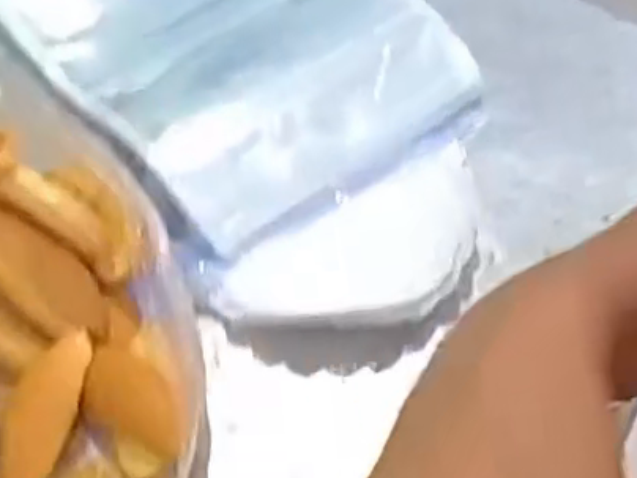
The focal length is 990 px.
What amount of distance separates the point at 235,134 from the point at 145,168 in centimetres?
5.4

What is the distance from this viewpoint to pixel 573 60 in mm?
611

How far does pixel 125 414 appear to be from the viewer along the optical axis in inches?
18.30

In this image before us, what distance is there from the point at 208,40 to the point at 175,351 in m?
0.217

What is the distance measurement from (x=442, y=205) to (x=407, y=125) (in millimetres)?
56

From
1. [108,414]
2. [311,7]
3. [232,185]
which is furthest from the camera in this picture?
[311,7]

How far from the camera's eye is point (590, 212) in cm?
56.1

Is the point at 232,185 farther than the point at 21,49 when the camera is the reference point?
No

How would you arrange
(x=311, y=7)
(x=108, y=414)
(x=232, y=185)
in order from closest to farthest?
(x=108, y=414)
(x=232, y=185)
(x=311, y=7)

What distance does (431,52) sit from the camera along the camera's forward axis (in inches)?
23.61

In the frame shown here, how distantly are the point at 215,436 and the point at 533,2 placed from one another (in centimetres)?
34.7

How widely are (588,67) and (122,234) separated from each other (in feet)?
1.004

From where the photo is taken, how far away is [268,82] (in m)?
0.568

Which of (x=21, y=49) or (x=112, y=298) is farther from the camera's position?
(x=21, y=49)

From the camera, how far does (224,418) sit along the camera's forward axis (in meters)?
0.488

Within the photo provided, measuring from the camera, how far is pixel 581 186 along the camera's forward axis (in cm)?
57.2

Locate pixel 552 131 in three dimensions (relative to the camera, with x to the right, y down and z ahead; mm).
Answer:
(139, -64, 590)

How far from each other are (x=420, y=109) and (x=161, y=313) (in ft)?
0.663

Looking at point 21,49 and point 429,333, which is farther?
point 21,49

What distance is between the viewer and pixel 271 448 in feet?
1.569

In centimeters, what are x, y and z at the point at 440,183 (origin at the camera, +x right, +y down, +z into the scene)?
(7.0, -3.2, 56.9)

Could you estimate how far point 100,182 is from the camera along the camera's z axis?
1.640 ft

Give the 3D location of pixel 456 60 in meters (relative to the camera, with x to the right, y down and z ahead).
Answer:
(0.084, -0.109, 0.602)
